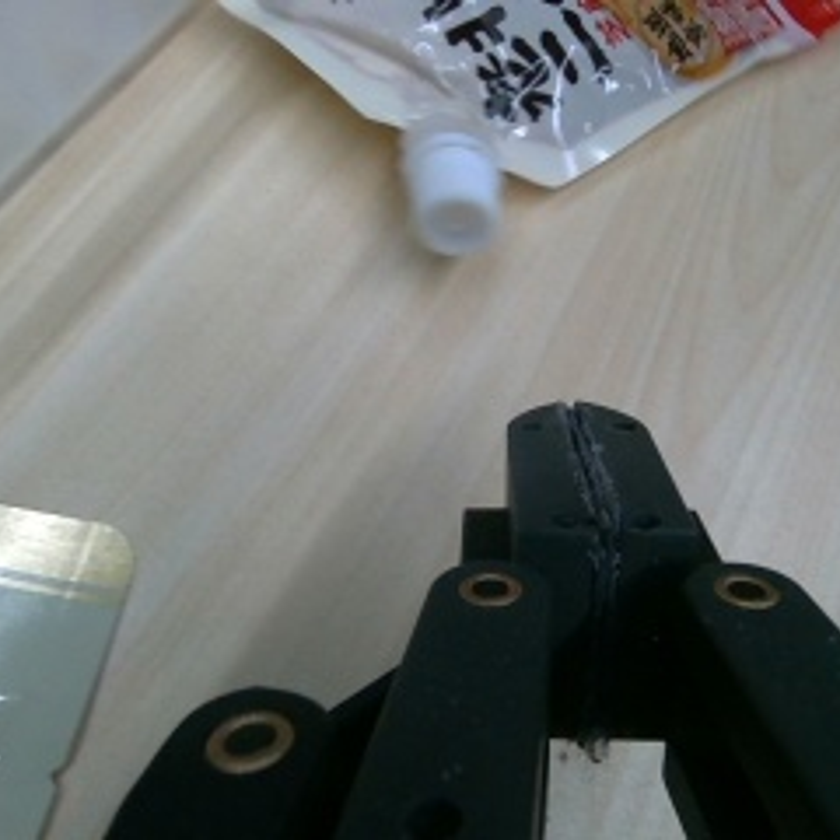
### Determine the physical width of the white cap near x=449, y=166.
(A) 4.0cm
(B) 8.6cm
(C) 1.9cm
C

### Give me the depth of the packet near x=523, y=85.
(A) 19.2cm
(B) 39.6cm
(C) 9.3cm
A

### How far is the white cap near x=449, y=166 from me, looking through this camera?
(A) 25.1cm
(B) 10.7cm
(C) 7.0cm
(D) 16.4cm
D

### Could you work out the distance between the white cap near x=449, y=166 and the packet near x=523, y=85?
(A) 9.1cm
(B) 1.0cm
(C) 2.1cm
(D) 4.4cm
D

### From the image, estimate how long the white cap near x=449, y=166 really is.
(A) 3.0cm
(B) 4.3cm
A

